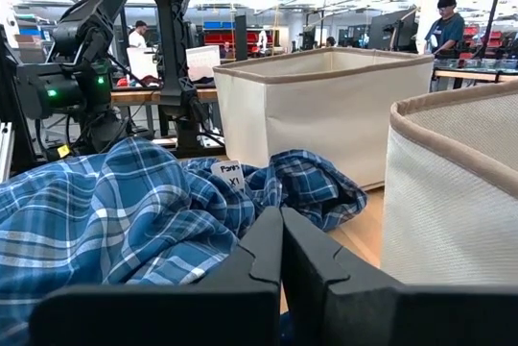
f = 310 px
The range from the camera to the small white tag at (228, 177) is 34.4 cm.
The straight-line distance between the gripper tips and the blue-and-white plaid shirts at (106, 231) is 13.3 cm.
For the fingers to line up with the small white tag at (228, 177), the hand should shift 3.6 cm left.
